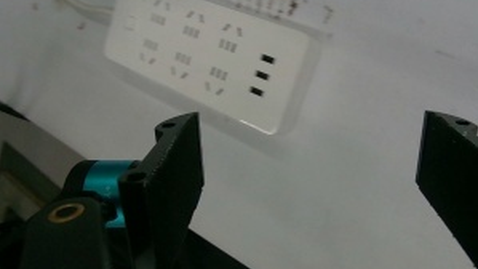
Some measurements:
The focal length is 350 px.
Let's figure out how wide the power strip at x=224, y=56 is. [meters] Approximately 0.084 m.
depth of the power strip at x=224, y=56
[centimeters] Approximately 29.7 cm.
